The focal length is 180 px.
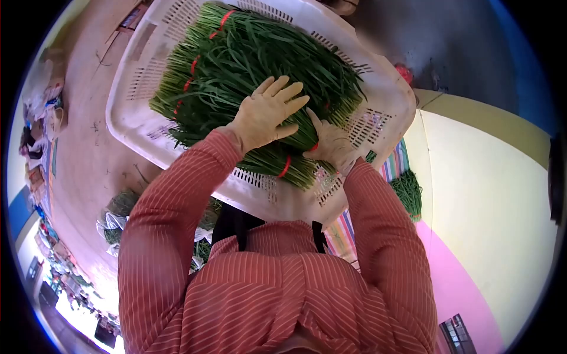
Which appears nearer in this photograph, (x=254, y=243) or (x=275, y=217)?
(x=254, y=243)

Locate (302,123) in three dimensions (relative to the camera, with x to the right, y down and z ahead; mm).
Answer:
(40, -133, 417)

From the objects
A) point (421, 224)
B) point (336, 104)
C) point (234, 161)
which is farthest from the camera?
point (421, 224)

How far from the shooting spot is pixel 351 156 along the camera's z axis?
0.37 metres

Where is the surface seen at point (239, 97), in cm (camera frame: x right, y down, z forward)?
(-10.6, -18.6, 37.2)

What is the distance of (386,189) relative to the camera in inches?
12.34

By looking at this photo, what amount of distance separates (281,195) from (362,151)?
0.27 m

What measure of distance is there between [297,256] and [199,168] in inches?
7.54

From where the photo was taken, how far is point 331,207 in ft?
1.53

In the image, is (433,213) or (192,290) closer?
(192,290)

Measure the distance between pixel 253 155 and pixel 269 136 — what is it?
20.5cm

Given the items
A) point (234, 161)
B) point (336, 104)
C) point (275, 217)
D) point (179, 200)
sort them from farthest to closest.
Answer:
1. point (336, 104)
2. point (275, 217)
3. point (234, 161)
4. point (179, 200)

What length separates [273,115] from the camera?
0.944 ft

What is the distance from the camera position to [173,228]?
21.5cm

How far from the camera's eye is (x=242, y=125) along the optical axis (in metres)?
0.28

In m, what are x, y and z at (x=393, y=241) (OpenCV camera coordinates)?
(0.173, 0.100, 0.241)

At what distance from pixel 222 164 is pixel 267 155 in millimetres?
261

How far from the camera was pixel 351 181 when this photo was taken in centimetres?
37.1

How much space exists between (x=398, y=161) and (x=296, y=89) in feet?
3.97

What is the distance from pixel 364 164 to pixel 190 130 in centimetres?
43.3

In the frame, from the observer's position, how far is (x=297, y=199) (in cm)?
56.5

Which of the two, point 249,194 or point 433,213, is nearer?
point 249,194

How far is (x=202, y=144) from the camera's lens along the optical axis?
0.845 ft
